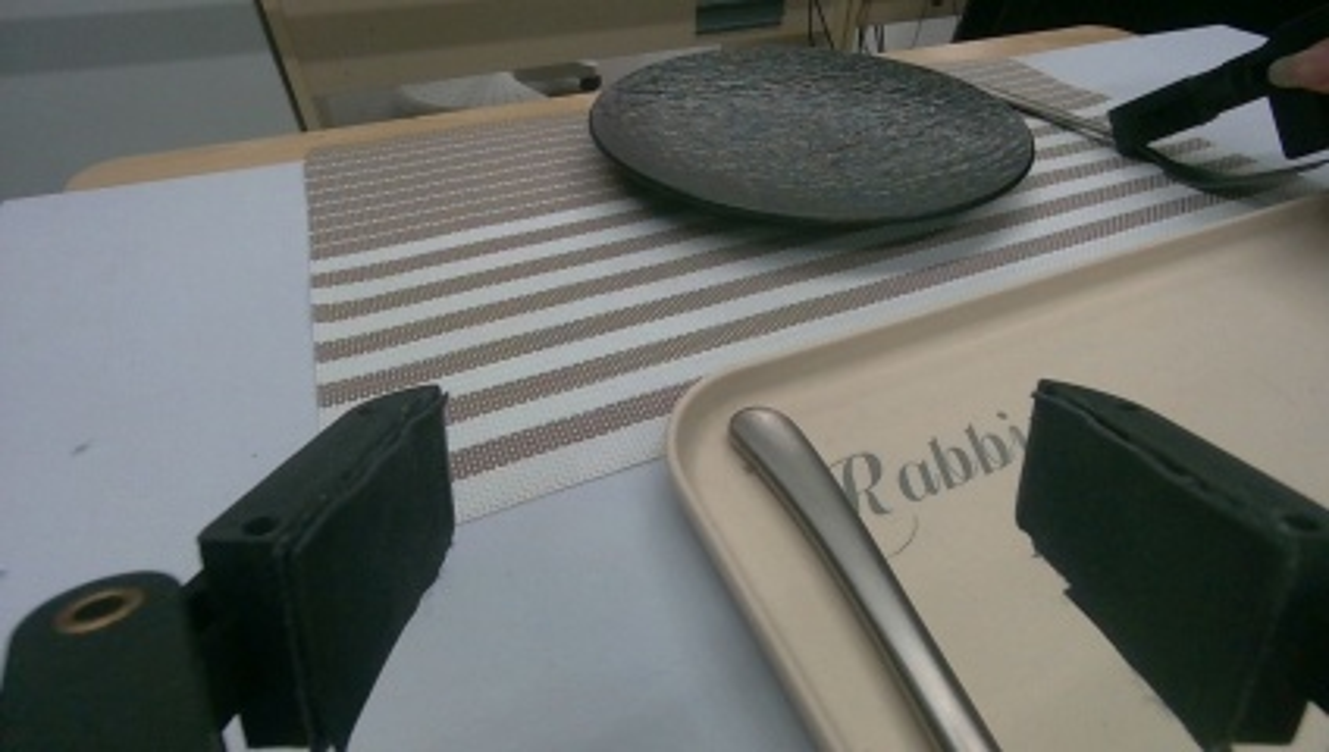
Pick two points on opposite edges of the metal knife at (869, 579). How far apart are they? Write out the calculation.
Real span: about 1.2 cm
Edges: (847, 594), (889, 567)
Apparent span = sqrt((889 - 847)^2 + (594 - 567)^2) = 50 px
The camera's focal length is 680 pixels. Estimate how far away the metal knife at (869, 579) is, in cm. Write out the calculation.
Distance from the camera = focal length * real span / apparent span = 680 * 1.2 / 50 = 16.3 cm
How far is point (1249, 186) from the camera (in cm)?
32.4
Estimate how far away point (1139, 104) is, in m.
0.34
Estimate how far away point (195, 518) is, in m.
0.18
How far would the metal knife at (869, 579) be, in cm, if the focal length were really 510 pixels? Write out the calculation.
Distance from the camera = focal length * real span / apparent span = 510 * 1.2 / 50 = 12.2 cm
